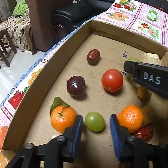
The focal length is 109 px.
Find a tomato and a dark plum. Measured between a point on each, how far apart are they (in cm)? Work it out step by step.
Tomato: pixel (111, 82), depth ≈ 14.7 cm
Dark plum: pixel (76, 88), depth ≈ 14.2 cm
Gap across the image ≈ 4.8 cm
Depth gap = 14.7 - 14.2 = 0.5 cm
Straight-line distance = √(gap across the image² + depth gap²) = √(4.8² + 0.5²) = 4.8 cm
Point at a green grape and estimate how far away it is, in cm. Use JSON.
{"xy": [95, 121], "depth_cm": 12.4}
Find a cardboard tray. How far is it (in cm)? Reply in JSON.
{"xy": [30, 87], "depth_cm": 12.1}
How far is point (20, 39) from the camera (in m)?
1.157
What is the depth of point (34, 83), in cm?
12.5
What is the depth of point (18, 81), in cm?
17.2
